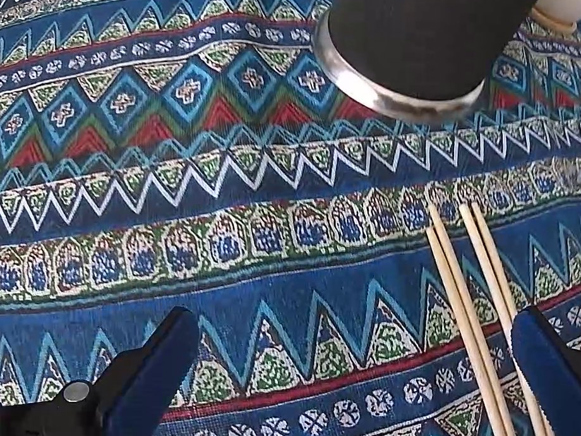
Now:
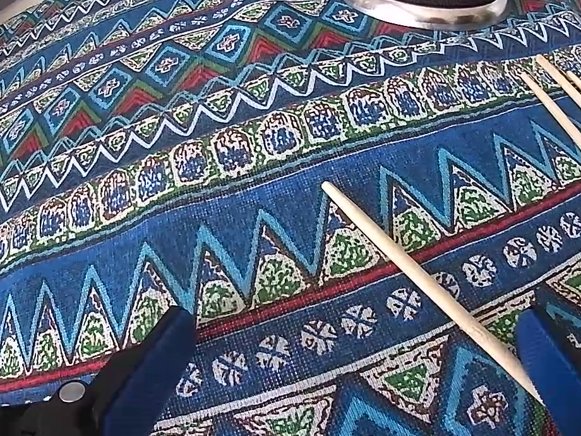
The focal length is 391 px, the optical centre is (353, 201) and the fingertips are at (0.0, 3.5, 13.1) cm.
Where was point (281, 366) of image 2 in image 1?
out of view
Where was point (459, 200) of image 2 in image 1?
[377, 336]
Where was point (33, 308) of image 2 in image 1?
out of view
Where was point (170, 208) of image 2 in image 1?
[123, 300]
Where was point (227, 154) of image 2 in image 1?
[175, 254]
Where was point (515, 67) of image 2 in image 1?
[465, 187]
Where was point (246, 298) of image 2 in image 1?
[185, 396]
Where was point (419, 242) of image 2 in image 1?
[334, 371]
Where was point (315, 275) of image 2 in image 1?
[243, 387]
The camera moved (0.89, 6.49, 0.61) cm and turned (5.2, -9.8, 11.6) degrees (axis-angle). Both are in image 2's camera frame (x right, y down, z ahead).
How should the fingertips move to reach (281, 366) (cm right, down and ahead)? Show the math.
Same point in image 1: out of view, so can't triangulate
Estimated depth ≈ 10.9 cm
Right of the camera ≈ -2.2 cm
Down from the camera ≈ 5.0 cm
From the fingertips = (right, down, depth) - fingertips = (-2.2, 5.0, 10.9) - (0.0, 3.5, 13.1) = (-2.2, 1.5, -2.2) cm
If I closed now, would that point be between the fingertips? maybe
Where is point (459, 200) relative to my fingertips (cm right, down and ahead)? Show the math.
Same point in image 1: (377, 336)
Lens distortion: small
Corrected for the turn = (377, 336) rotated by (-5.2, 9.8, -11.6) degrees = (480, 367)
Shift in y = 367 - 200 = 167 px
Pixels from centre = 367 - 201 = 166 px
Depth = (focal length · move down - pixels from centre · move ahead) / shift = (391 · 6.49 - 166 · 0.61) / 167 = (2537.59 - 101.26) / 167 = 2436.33 / 167 = 14.6 cm
Right of the camera = (x - centre x) · depth / focal length = (459 - 353) · 14.6 / 391 = 4.0 cm
Down from the camera = (y - centre y) · depth / focal length = (200 - 201) · 14.6 / 391 = 0.0 cm
From the fingertips = (right, down, depth) - fingertips = (4.0, 0.0, 14.6) - (0.0, 3.5, 13.1) = (4.0, -3.5, 1.5) cm
If I closed now, would that point be between the fingertips? no
